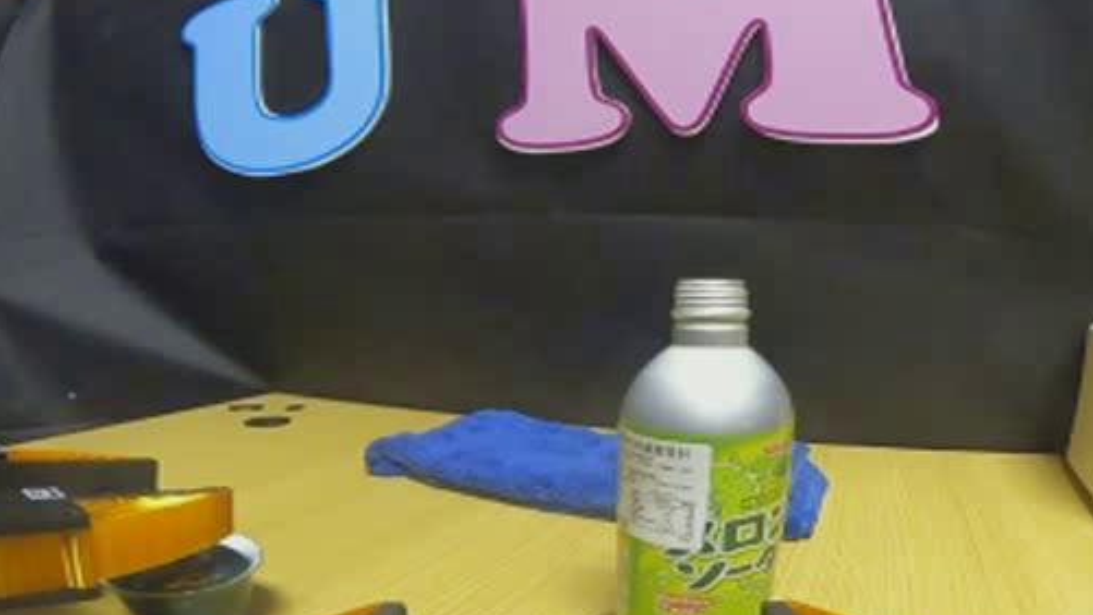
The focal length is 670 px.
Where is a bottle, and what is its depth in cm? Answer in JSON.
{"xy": [703, 408], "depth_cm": 22.3}
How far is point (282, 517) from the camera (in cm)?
40.1
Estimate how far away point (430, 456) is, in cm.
45.8
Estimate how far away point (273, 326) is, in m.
0.695
